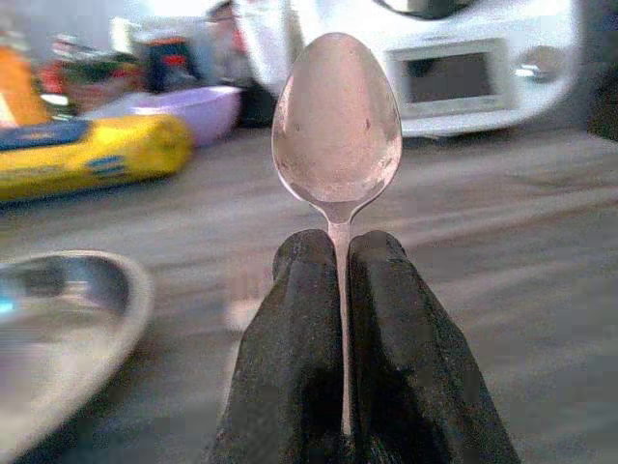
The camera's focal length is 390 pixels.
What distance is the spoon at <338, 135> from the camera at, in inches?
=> 4.8 inches
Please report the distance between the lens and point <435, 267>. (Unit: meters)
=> 0.236 meters
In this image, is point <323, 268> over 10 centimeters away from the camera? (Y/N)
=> N
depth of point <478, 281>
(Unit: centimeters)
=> 22.1 centimeters
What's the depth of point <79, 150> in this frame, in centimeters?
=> 38.1 centimeters
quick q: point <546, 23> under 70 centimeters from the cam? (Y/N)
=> Y
